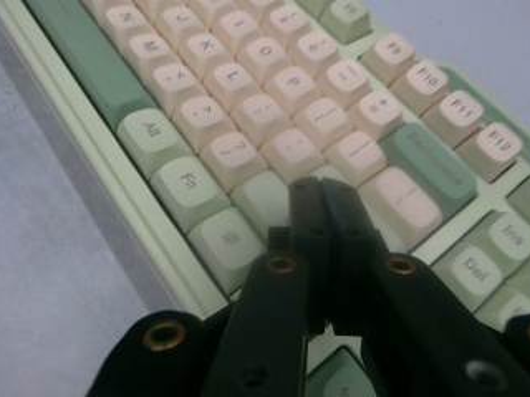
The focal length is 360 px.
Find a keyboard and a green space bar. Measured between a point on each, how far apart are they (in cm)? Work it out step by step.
Keyboard: at (222, 98), depth ≈ 13.4 cm
Green space bar: at (118, 95), depth ≈ 12.5 cm
Difference in the image plane ≈ 3.5 cm
Depth difference = 13.4 − 12.5 = 0.9 cm
Distance = √(difference in the image plane² + depth difference²) = √(3.5² + 0.9²) = 3.6 cm
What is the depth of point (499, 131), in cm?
13.5
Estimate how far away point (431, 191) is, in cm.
12.6
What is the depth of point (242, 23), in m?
0.151
